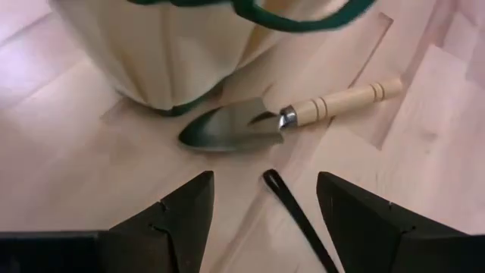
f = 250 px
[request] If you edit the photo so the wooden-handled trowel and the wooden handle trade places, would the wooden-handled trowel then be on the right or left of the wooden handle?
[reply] Right.
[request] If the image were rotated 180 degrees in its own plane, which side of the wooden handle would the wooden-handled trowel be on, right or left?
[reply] Right.
